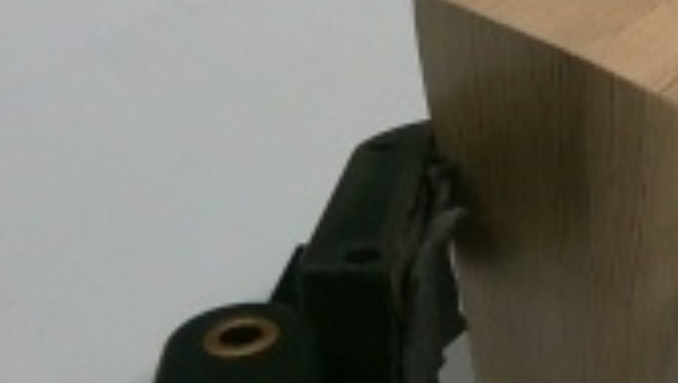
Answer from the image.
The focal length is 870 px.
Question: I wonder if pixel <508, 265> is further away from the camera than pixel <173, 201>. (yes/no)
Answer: no

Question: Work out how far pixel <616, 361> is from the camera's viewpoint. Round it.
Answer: approximately 9 centimetres

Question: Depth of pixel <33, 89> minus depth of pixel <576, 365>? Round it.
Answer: approximately 15 centimetres

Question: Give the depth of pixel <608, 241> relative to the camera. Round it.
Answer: approximately 8 centimetres

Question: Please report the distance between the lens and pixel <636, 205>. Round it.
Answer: approximately 8 centimetres

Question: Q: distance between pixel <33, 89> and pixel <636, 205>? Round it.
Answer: approximately 20 centimetres

